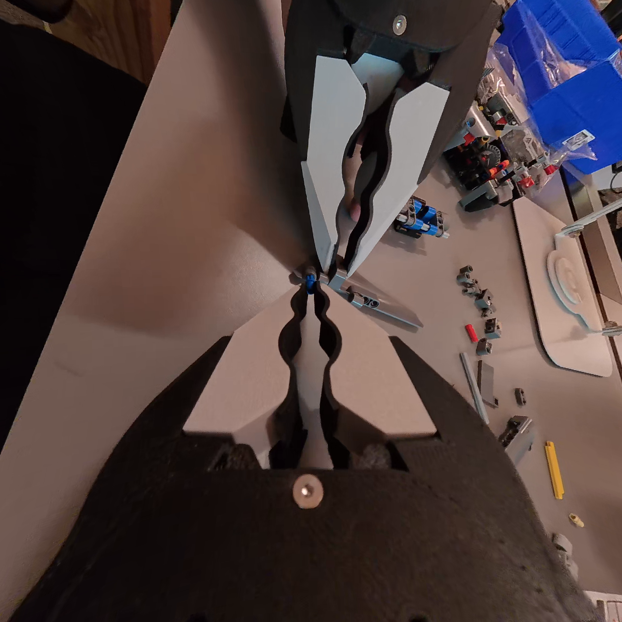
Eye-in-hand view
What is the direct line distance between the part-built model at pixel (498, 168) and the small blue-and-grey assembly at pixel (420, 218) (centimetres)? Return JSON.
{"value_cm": 16.6}

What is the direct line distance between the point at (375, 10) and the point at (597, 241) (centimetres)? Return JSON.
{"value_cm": 59.6}

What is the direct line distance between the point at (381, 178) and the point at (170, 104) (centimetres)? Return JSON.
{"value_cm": 13.2}

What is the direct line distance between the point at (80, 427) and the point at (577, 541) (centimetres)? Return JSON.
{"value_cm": 36.6}

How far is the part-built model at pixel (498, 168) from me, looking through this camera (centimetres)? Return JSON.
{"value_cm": 29.2}

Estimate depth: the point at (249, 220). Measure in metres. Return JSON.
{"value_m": 0.158}

